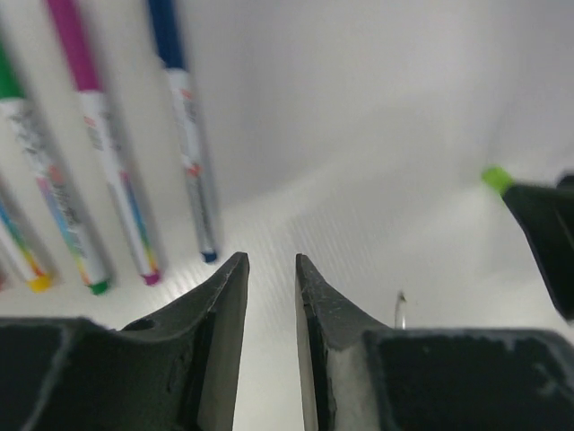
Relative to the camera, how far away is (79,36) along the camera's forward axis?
0.497ft

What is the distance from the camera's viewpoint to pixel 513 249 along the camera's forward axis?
255 mm

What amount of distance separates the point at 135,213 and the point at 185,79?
0.07m

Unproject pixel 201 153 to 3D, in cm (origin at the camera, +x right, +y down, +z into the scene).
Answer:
(-4.4, -3.4, 18.3)

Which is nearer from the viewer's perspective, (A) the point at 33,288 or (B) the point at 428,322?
(A) the point at 33,288

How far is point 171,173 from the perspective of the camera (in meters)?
0.18

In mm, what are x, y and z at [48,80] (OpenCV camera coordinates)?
(-108, -63, 158)

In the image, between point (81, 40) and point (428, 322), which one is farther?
point (428, 322)

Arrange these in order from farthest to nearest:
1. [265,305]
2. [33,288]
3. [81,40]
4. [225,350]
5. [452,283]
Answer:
[452,283] → [265,305] → [33,288] → [81,40] → [225,350]

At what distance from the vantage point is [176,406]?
2.48 inches

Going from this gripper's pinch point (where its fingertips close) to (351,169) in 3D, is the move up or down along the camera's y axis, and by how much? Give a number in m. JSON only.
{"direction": "up", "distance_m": 0.047}

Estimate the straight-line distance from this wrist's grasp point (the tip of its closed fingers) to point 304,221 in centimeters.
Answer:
6.1

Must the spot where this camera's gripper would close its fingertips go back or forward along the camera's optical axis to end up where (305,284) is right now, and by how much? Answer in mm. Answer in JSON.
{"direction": "back", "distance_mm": 44}

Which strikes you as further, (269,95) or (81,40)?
(269,95)

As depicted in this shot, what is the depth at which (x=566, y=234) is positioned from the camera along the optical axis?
0.17 metres

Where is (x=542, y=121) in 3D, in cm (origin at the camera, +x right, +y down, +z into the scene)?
(17.2, -6.5, 23.3)

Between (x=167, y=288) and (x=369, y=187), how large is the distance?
5.18 inches

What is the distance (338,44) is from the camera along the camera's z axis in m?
0.19

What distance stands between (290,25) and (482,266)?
0.679 feet

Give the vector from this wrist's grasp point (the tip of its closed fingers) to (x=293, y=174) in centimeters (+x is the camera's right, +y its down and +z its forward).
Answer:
(0.3, -4.3, 5.0)

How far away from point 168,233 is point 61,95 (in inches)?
3.22

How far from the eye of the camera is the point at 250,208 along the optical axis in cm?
19.8

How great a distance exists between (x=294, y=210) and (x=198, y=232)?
0.06m

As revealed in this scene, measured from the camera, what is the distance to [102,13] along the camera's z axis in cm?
15.7

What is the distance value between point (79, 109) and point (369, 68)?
0.15 m

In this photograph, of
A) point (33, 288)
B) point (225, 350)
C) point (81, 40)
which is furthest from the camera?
point (33, 288)

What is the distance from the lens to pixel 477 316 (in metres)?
0.26
